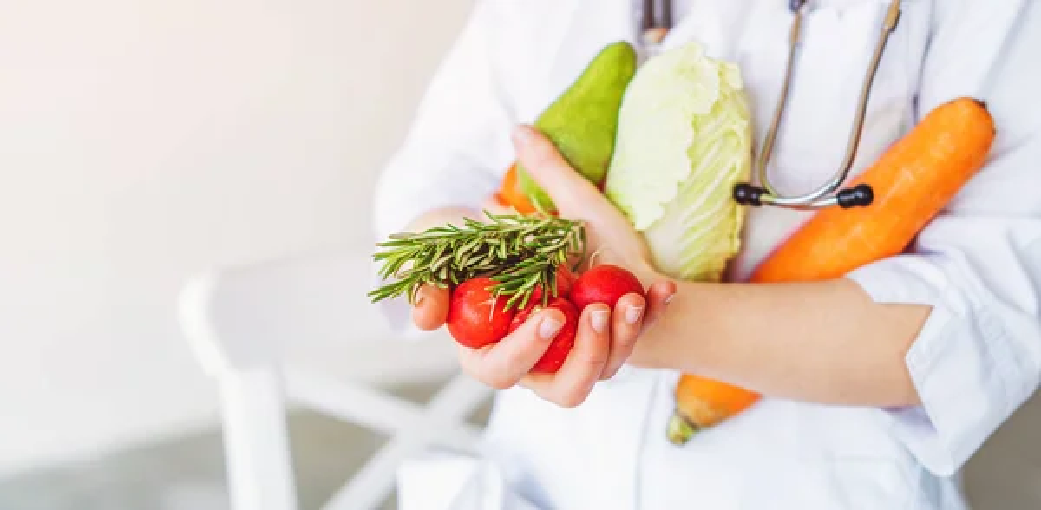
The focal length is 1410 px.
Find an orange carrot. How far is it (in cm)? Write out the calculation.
Location: (859, 233)
Edge pixels: (668, 434), (984, 104)
Size in the image = √((984 - 668)² + (434 - 104)²) = 457 px
True size ≈ 26.5 cm
Depth = focal length · true size / size in the image = 1410 · 26.5 / 457 = 81.8 cm
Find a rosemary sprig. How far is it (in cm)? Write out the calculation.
Location: (481, 255)
Edge pixels: (382, 266), (583, 245)
Size in the image = √((583 - 382)² + (266 - 245)²) = 202 px
True size ≈ 10.0 cm
Depth = focal length · true size / size in the image = 1410 · 10.0 / 202 = 69.8 cm
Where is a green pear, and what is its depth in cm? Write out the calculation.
Location: (585, 120)
Edge pixels: (540, 209), (627, 42)
Size in the image = √((627 - 540)² + (209 - 42)²) = 188 px
True size ≈ 10.9 cm
Depth = focal length · true size / size in the image = 1410 · 10.9 / 188 = 81.8 cm
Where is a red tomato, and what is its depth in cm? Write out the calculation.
Location: (561, 337)
Edge pixels: (552, 372), (554, 299)
Size in the image = √((554 - 552)² + (372 - 299)²) = 73 px
True size ≈ 3.5 cm
Depth = focal length · true size / size in the image = 1410 · 3.5 / 73 = 67.6 cm
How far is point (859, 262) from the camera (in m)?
0.836
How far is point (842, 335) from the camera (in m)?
0.808
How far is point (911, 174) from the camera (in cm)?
80.0
